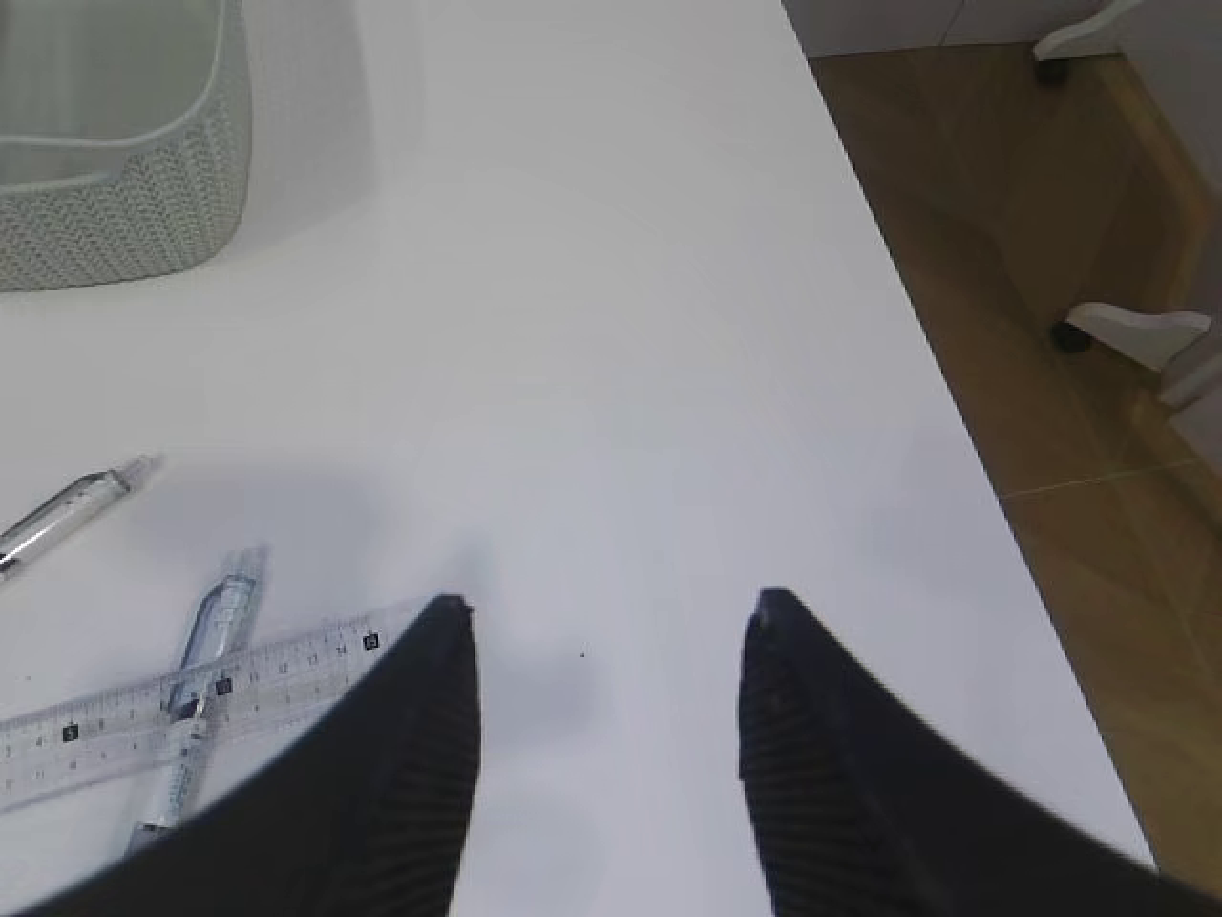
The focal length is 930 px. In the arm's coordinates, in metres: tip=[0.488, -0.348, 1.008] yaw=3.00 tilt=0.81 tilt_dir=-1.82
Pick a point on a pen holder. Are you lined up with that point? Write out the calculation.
Pen holder: pixel (125, 94)
Going straight down, the gripper lands at: (524, 733)
Offset right in the picture ≈ -0.189 m
Offset up in the picture ≈ 0.286 m
Picture right, in the arm's axes = (cos(yaw), sin(yaw)) = (cos(3.00), sin(3.00)) = (-0.990, 0.141)
Picture up, in the arm's axes = (-sin(yaw), cos(yaw)) = (-0.141, -0.990)
Move = offset right · picture right + offset up · picture up = -0.189 · (-0.990, 0.141) + 0.286 · (-0.141, -0.990) = (0.147, -0.310) m
New position = tip + move = (0.488, -0.348) + (0.147, -0.310) = (0.635, -0.658) m
Length of the move = √(0.147² + (-0.310)²) = 0.343 m
Lined up (within 0.02 m)? 0.343 ≥ 0.02, so no
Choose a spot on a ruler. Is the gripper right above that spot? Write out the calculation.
Ruler: pixel (104, 736)
Going straight down, the gripper lands at: (524, 733)
Offset right in the picture ≈ -0.138 m
Offset up in the picture ≈ 0.000 m
Picture right, in the arm's axes = (cos(yaw), sin(yaw)) = (cos(3.00), sin(3.00)) = (-0.990, 0.141)
Picture up, in the arm's axes = (-sin(yaw), cos(yaw)) = (-0.141, -0.990)
Move = offset right · picture right + offset up · picture up = -0.138 · (-0.990, 0.141) + 0.000 · (-0.141, -0.990) = (0.137, -0.019) m
New position = tip + move = (0.488, -0.348) + (0.137, -0.019) = (0.625, -0.367) m
Length of the move = √(0.137² + (-0.019)²) = 0.138 m
Lined up (within 0.02 m)? 0.138 ≥ 0.02, so no
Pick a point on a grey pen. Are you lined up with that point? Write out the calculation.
Grey pen: pixel (226, 610)
Going straight down, the gripper lands at: (524, 733)
Offset right in the picture ≈ -0.106 m
Offset up in the picture ≈ 0.042 m
Picture right, in the arm's axes = (cos(yaw), sin(yaw)) = (cos(3.00), sin(3.00)) = (-0.990, 0.141)
Picture up, in the arm's axes = (-sin(yaw), cos(yaw)) = (-0.141, -0.990)
Move = offset right · picture right + offset up · picture up = -0.106 · (-0.990, 0.141) + 0.042 · (-0.141, -0.990) = (0.099, -0.057) m
New position = tip + move = (0.488, -0.348) + (0.099, -0.057) = (0.587, -0.405) m
Length of the move = √(0.099² + (-0.057)²) = 0.114 m
Lined up (within 0.02 m)? 0.114 ≥ 0.02, so no
